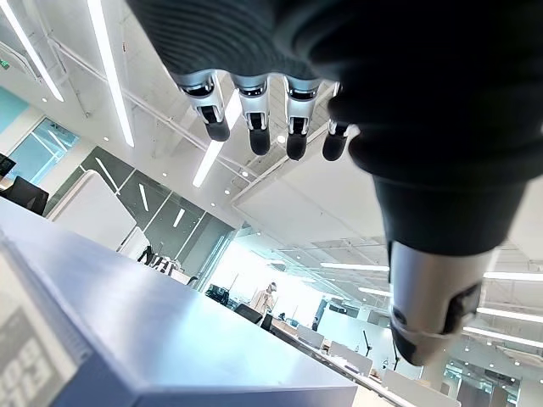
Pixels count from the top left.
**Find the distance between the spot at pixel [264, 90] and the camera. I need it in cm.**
Around 13.8 centimeters.

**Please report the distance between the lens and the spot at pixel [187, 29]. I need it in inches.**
Around 2.6 inches.

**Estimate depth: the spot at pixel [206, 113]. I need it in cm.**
Around 14.4 centimeters.

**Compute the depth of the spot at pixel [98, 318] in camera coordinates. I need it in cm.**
Around 7.2 centimeters.

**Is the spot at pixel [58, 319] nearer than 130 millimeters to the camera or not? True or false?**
True.

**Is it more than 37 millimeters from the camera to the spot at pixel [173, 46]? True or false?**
True.

